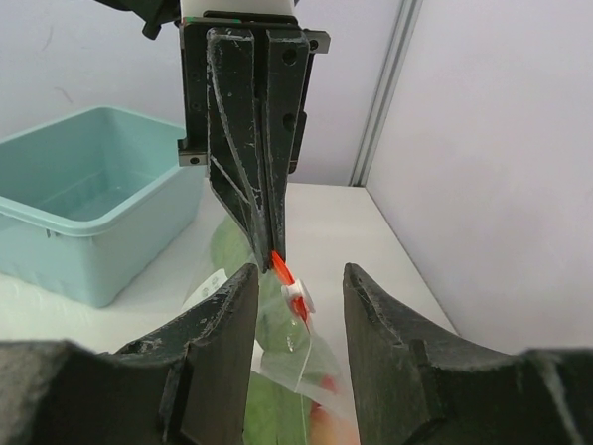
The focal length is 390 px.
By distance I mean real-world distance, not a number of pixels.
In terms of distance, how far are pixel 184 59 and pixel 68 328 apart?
38.3 cm

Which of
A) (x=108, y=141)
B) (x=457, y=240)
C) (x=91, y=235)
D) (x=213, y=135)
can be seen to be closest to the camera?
(x=213, y=135)

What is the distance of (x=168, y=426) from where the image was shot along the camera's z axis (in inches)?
2.23

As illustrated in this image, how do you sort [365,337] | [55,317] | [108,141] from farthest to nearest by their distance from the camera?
[108,141]
[55,317]
[365,337]

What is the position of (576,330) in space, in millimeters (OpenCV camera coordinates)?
(292, 112, 392)

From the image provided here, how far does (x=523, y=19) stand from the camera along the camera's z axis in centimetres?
46.9

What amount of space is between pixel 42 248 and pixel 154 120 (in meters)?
0.271

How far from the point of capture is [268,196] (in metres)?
0.211

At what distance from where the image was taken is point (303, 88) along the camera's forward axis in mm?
211

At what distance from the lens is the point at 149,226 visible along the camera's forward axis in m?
0.498

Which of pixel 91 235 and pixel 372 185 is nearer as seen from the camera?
pixel 91 235

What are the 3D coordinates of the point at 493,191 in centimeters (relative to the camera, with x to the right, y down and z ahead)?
(26.4, -4.2, 51.3)

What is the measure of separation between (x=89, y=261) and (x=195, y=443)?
1.327ft

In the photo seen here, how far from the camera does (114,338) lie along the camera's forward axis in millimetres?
450

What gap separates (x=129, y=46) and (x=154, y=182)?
1.175 ft

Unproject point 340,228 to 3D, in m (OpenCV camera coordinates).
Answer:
(0.082, 0.012, 0.725)

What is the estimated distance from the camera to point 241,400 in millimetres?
105

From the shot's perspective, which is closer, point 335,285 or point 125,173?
point 335,285

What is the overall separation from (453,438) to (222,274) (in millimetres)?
221

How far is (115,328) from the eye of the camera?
46.1cm

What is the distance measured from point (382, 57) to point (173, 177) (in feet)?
1.671

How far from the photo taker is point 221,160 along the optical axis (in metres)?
0.236

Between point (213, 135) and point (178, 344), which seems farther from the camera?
point (213, 135)
